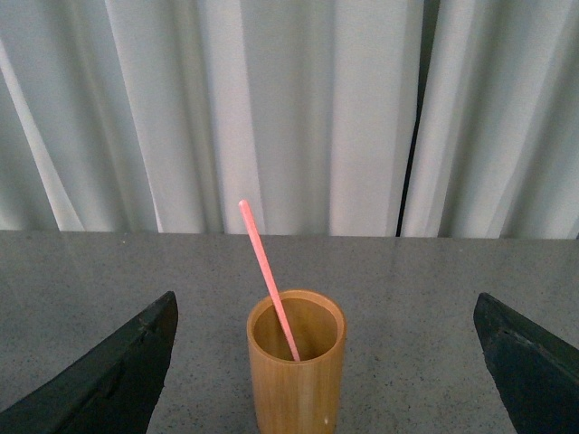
* **the pink chopstick offset left or right:** Left 2 inches
